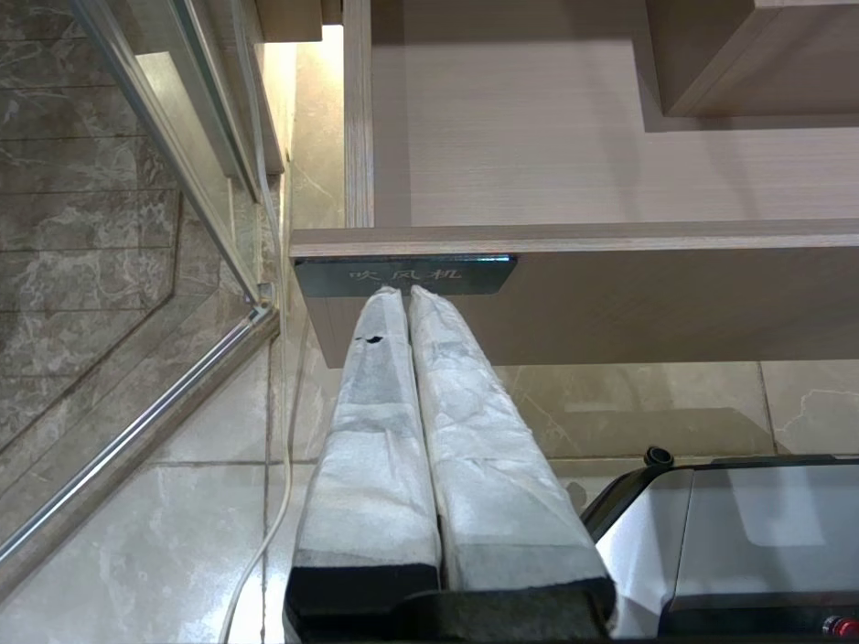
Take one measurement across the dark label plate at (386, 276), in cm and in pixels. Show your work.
Real span ≈ 9.7 cm
Endpoints: (298, 278), (510, 274)
Span in pixels = √((510 − 298)² + (278 − 274)²) = 212 px
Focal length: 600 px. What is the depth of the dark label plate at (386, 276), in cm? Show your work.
Distance from the camera = focal length × real span ÷ span in pixels = 600 × 9.7 ÷ 212 = 27.5 cm
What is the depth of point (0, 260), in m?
0.677
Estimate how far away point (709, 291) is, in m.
0.294
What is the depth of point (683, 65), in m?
0.443
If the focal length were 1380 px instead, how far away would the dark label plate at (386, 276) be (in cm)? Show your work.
Distance from the camera = focal length × real span ÷ span in pixels = 1380 × 9.7 ÷ 212 = 63.1 cm
